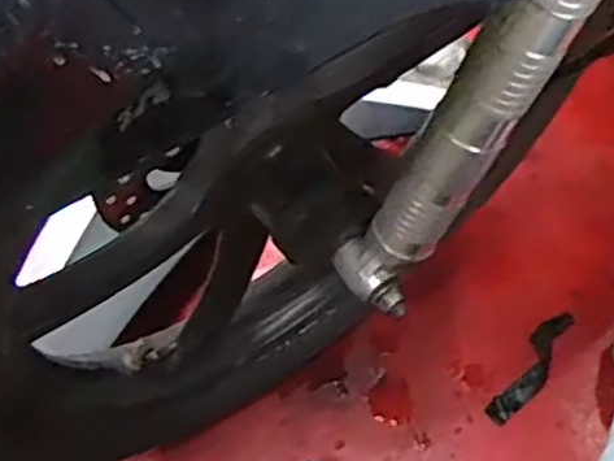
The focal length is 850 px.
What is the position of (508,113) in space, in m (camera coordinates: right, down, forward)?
(0.083, -0.048, 0.349)

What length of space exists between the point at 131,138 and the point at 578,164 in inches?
16.98

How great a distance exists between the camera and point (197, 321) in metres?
0.567

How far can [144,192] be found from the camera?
479 mm

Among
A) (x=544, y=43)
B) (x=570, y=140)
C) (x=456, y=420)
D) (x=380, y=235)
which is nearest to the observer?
(x=544, y=43)

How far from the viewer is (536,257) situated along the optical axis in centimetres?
69.6

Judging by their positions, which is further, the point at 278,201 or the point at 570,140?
the point at 570,140

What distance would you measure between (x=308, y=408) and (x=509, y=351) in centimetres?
16.7

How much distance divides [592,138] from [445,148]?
0.402 meters

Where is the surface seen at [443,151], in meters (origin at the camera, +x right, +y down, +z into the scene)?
(0.060, -0.035, 0.370)

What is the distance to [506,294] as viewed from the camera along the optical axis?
68.9 cm

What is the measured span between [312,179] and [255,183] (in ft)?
0.103

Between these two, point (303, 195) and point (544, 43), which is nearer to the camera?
point (544, 43)

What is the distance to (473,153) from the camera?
0.369 meters

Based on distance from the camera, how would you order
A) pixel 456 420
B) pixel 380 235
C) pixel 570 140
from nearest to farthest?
1. pixel 380 235
2. pixel 456 420
3. pixel 570 140

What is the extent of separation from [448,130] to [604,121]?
419mm

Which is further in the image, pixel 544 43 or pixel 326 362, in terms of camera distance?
pixel 326 362

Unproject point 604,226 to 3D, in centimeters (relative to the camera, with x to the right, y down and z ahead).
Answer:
(24.3, -0.3, 69.0)

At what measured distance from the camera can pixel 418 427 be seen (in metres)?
0.656

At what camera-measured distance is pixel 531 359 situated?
0.674 m

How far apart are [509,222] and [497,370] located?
0.415ft

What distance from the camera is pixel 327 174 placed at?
0.467 m

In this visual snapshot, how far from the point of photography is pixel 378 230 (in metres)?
0.426
